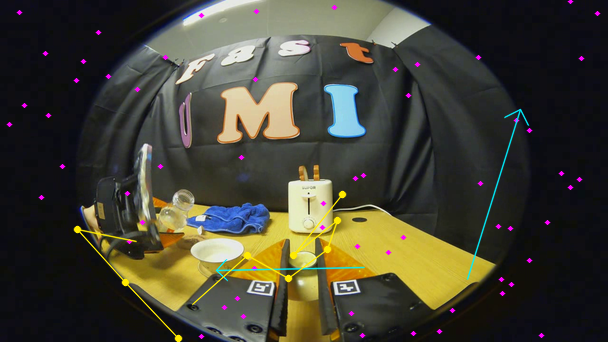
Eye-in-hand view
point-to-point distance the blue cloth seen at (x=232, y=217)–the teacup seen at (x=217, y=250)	251 millimetres
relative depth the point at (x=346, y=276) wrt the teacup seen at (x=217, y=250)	-114 millimetres
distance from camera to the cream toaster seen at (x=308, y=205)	412 millimetres
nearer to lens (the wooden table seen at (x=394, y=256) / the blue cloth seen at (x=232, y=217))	The wooden table
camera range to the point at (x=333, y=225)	490 millimetres
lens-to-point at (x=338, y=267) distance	87 millimetres
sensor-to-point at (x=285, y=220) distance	576 millimetres
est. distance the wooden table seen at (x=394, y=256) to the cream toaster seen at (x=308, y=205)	265 millimetres
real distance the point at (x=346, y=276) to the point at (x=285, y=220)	528 millimetres
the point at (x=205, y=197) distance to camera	674 millimetres
